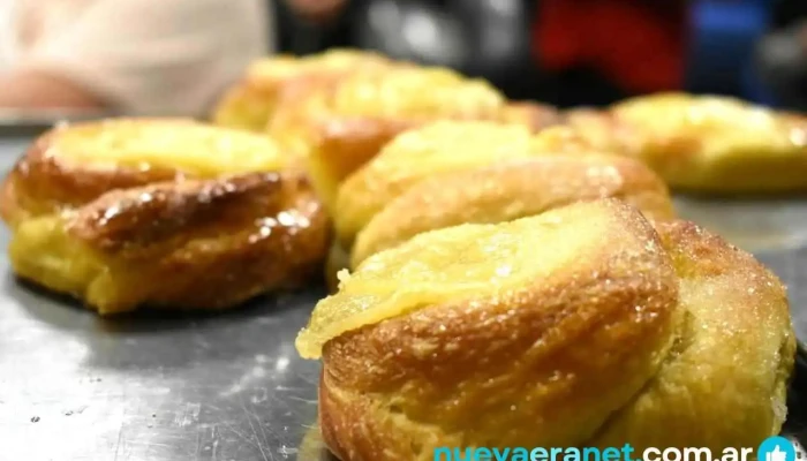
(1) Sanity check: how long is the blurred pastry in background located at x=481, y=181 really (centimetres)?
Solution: 9.0 centimetres.
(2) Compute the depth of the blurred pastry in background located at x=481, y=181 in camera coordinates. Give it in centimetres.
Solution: 38.6 centimetres.
